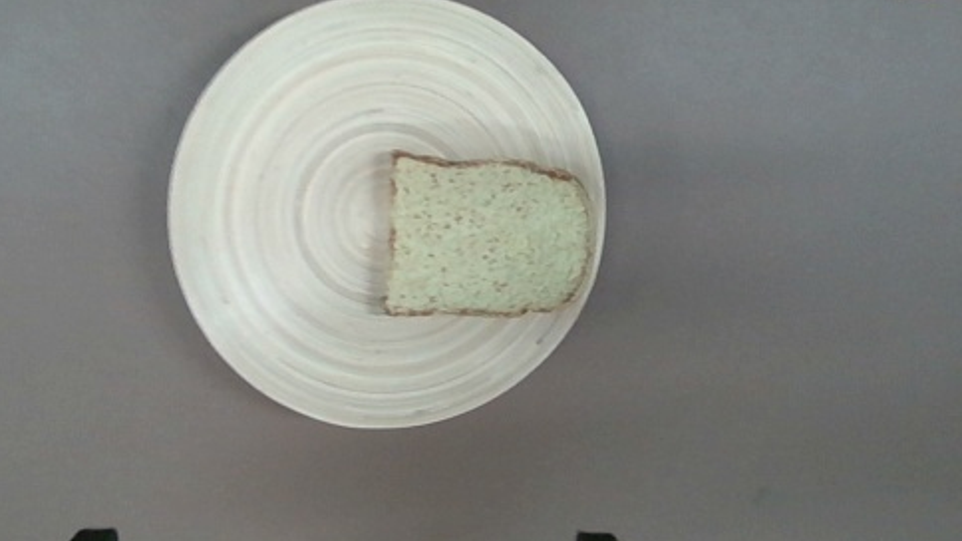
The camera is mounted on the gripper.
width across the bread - 140 millimetres
